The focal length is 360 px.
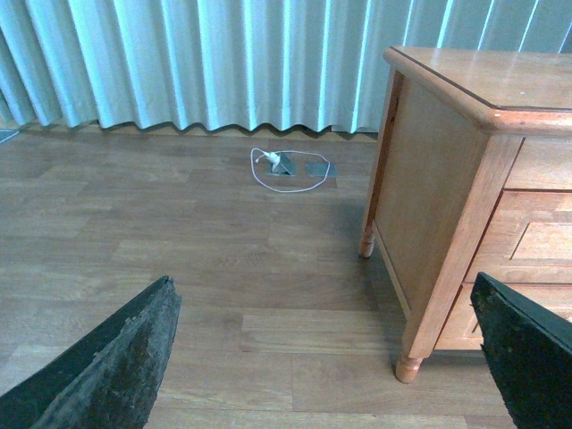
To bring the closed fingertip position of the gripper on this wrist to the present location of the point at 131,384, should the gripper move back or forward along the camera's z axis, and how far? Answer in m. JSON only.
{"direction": "back", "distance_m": 0.024}

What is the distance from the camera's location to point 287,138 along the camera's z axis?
1.732 m

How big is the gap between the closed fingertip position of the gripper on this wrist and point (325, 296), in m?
0.778

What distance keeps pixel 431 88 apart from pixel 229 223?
74.9 cm

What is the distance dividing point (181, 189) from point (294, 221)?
1.436ft

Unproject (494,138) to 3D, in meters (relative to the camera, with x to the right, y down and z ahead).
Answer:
(0.219, -0.084, 0.371)

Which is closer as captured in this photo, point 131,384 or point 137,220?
point 131,384

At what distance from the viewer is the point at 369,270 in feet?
3.078

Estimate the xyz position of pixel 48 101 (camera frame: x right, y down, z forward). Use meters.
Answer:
(-1.103, -0.549, 1.642)

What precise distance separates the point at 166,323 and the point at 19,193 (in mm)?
1442

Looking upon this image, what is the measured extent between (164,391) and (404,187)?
1.886ft

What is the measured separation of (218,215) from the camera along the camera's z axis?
1.139 m

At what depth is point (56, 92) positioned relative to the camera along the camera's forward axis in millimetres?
1554

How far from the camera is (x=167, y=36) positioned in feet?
4.751

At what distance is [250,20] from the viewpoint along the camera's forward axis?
1450mm

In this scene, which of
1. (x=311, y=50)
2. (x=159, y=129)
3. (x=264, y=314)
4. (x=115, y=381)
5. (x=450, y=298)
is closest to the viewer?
(x=115, y=381)

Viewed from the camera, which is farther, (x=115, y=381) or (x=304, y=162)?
(x=304, y=162)

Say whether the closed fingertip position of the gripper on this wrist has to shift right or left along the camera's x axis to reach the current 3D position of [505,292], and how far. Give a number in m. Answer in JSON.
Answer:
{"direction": "right", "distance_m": 0.045}

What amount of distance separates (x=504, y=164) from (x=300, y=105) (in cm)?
140.3

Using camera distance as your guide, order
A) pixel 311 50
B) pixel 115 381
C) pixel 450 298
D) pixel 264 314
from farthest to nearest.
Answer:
1. pixel 311 50
2. pixel 264 314
3. pixel 450 298
4. pixel 115 381

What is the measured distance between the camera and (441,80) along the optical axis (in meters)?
0.462

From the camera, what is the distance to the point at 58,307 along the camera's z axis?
2.633 feet

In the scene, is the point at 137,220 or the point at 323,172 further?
the point at 323,172

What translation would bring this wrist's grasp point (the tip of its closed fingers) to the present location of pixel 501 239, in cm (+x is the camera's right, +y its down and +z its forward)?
(27.0, 0.8, 35.8)

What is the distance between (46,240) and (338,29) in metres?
1.355

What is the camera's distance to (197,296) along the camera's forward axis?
2.779 feet

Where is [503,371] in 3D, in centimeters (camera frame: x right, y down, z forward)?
(5.3, 3.7, 8.5)
